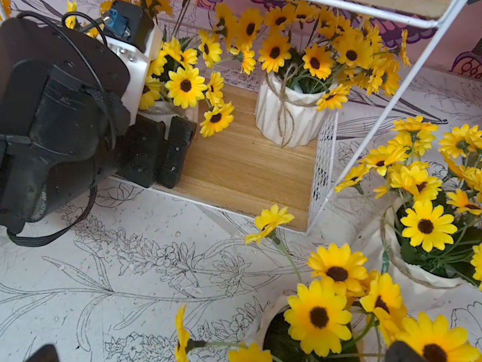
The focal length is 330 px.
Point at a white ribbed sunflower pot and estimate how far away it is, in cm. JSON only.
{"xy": [290, 122], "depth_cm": 41.1}
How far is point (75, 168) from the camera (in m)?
0.24
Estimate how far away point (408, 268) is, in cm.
28.5
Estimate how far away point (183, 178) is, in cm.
40.0
